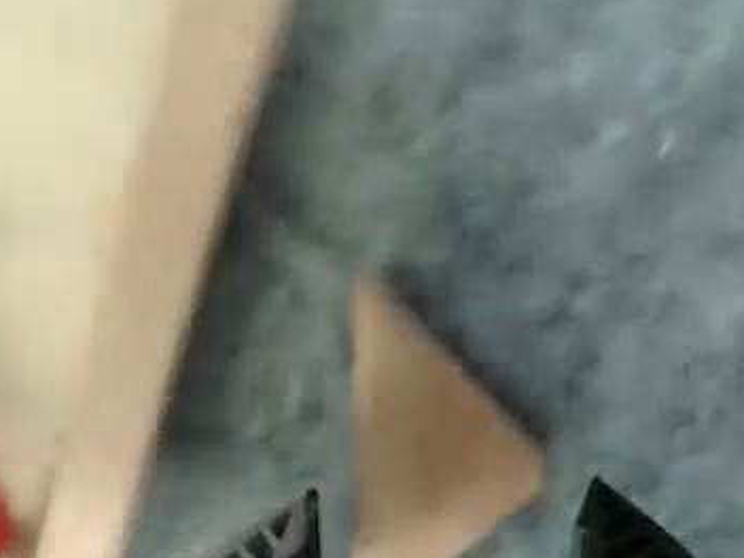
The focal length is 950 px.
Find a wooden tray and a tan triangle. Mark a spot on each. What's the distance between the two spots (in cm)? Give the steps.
Wooden tray: at (7, 79), depth ≈ 11.1 cm
Tan triangle: at (444, 461), depth ≈ 11.8 cm
Offset in the image plane ≈ 6.7 cm
Depth offset = 11.8 − 11.1 = 0.7 cm
Total distance = √(offset in the image plane² + depth offset²) = √(6.7² + 0.7²) = 6.7 cm
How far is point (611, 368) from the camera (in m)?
0.121
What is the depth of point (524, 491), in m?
0.119
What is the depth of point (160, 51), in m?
0.108
